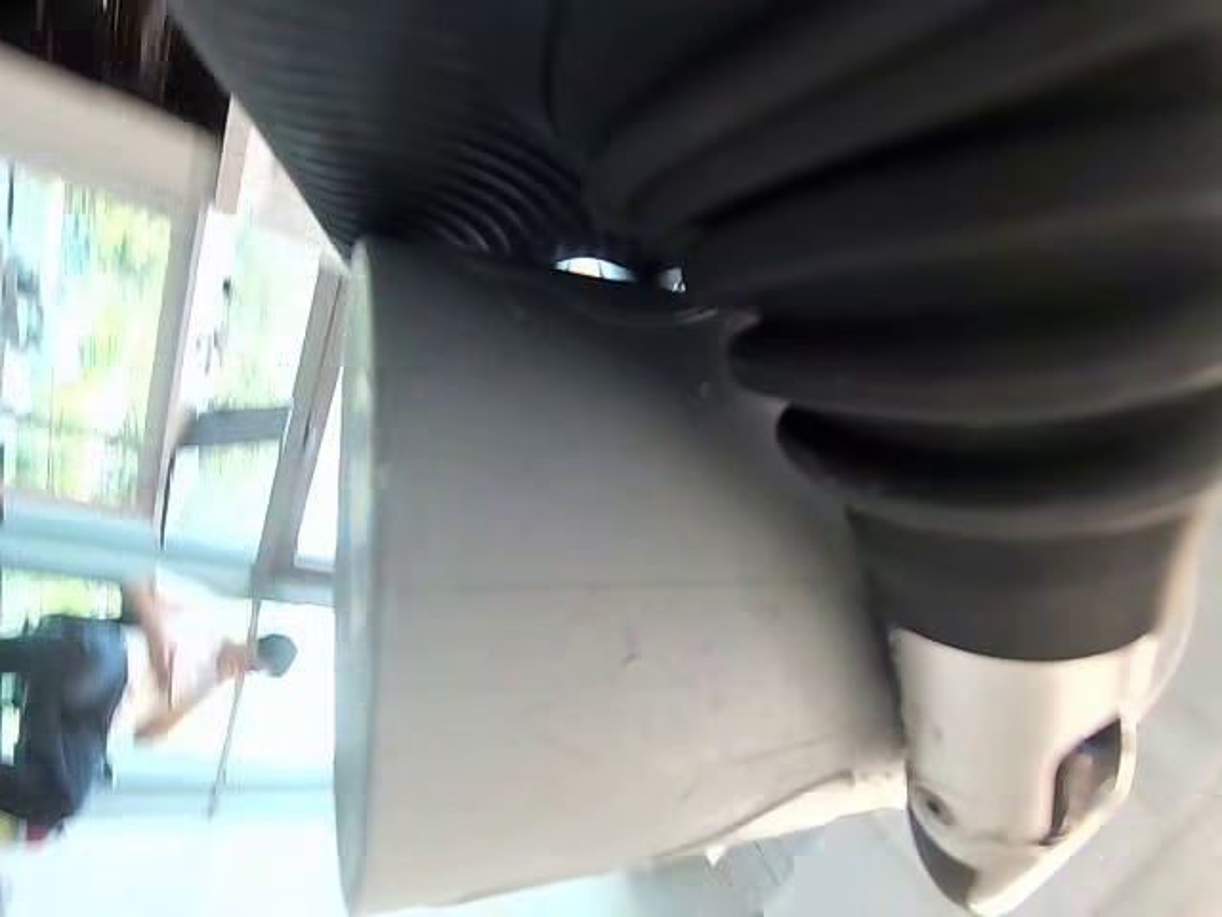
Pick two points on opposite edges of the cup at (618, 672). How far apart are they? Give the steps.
Actual size ≈ 6.5 cm
Edges: (618, 312), (618, 868)
Size in the image = 868 - 312 = 556 px
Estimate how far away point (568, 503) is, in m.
0.06
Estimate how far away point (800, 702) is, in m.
0.07
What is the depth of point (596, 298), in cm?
7.8
